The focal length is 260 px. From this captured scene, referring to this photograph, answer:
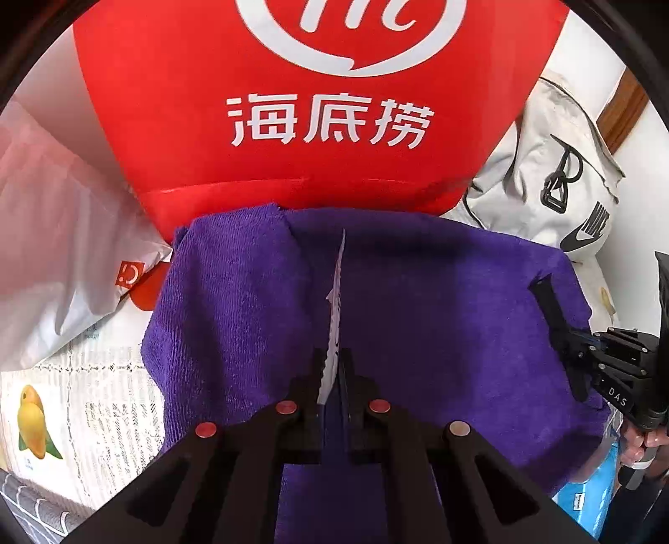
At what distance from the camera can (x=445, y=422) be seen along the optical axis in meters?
0.134

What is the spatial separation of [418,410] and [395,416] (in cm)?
8.6

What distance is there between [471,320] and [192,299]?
0.180 meters

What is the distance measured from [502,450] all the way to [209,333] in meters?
0.208

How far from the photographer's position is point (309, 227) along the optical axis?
141 millimetres

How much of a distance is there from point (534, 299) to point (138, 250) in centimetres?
33.7

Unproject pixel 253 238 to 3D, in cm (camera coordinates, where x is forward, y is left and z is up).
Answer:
(13.0, 4.1, 2.8)

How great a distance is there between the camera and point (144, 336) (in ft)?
0.337

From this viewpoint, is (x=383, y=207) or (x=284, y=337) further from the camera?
(x=383, y=207)

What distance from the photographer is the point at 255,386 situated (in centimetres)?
12.1

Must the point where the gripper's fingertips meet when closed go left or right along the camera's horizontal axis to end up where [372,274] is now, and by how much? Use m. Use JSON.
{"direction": "right", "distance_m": 0.028}

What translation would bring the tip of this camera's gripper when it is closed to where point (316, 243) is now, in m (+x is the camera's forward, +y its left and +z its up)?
(0.017, 0.008, 0.062)

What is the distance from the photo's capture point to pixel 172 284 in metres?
0.109

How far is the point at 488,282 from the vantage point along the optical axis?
7.19 inches

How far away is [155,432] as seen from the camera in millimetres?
108

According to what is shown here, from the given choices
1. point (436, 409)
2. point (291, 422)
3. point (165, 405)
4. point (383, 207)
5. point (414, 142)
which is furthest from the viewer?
point (383, 207)

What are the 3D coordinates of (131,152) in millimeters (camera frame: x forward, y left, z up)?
(83, 97, 68)

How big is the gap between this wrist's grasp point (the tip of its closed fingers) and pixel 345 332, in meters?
0.021

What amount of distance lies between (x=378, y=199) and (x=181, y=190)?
117 mm

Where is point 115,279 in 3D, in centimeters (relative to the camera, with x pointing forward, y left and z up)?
(12.6, 14.2, 0.7)

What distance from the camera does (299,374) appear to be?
128 mm

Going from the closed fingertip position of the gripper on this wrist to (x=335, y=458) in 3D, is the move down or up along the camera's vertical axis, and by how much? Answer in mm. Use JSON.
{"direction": "down", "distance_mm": 53}

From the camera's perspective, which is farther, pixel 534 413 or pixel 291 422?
pixel 534 413

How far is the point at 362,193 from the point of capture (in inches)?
5.71

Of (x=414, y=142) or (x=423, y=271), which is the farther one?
(x=423, y=271)

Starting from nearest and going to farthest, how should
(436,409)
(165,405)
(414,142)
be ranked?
(165,405)
(414,142)
(436,409)

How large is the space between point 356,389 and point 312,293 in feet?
0.258
